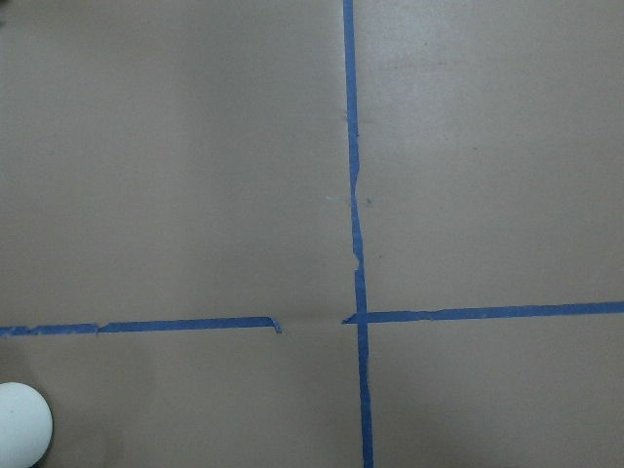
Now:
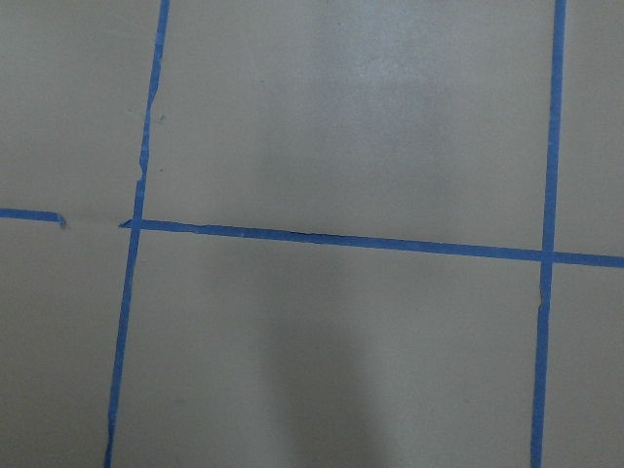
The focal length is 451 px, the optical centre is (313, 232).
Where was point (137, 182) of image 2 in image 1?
[355, 273]
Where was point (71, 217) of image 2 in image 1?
[287, 320]
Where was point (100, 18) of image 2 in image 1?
[281, 103]
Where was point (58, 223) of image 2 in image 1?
[272, 328]
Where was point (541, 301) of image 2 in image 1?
out of view
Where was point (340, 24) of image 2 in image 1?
[549, 79]
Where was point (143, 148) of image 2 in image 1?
[355, 236]
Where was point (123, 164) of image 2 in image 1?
[335, 255]
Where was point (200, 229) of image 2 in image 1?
[435, 315]
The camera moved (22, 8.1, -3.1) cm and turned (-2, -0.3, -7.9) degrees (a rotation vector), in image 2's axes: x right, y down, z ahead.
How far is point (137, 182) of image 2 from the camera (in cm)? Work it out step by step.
Same point in image 1: (355, 273)
Lens distortion: small
Corrected for the turn = (355, 273) rotated by (2, 0.3, 7.9) degrees = (352, 263)
Disparity in x = 352 - 137 = 215 px
Pixels from centre = 352 - 313 = 39 px
Depth = (focal length * move right - pixels from centre * move ahead) / disparity = (451 * 22 - 39 * (-3.1)) / 215 = (9922 - (-120.9)) / 215 = 10042.9 / 215 = 46.7 cm
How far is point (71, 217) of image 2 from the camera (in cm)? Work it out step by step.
Same point in image 1: (287, 320)
Lens distortion: small
Corrected for the turn = (287, 320) rotated by (2, 0.3, 7.9) degrees = (279, 300)
Disparity in x = 279 - 71 = 208 px
Pixels from centre = 279 - 313 = -34 px
Depth = (focal length * move right - pixels from centre * move ahead) / disparity = (451 * 22 - (-34) * (-3.1)) / 208 = (9922 - 105.4) / 208 = 9816.6 / 208 = 47.2 cm
